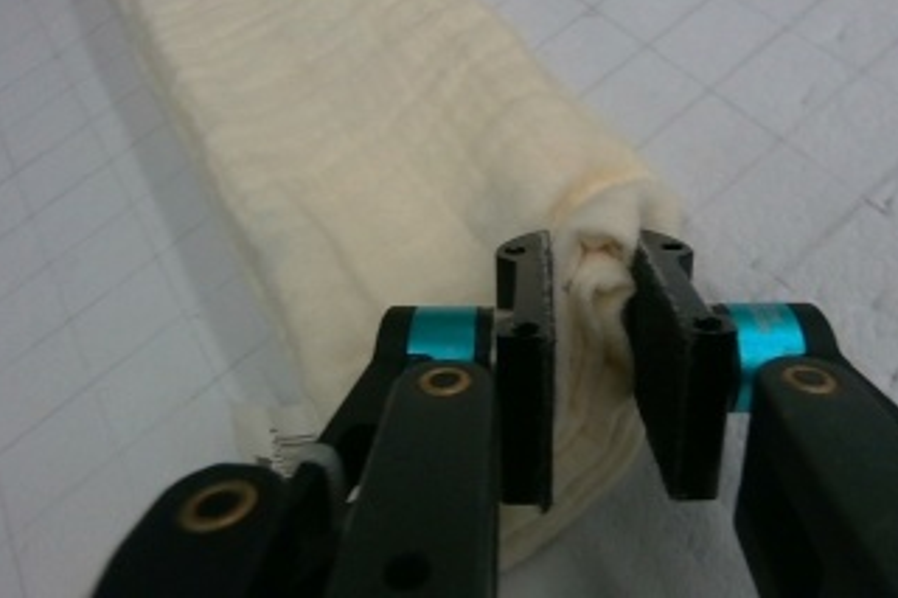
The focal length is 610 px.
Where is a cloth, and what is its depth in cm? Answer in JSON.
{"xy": [394, 144], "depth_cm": 12.6}
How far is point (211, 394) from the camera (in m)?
0.123
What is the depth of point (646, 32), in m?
0.143
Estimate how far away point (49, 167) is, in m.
0.165
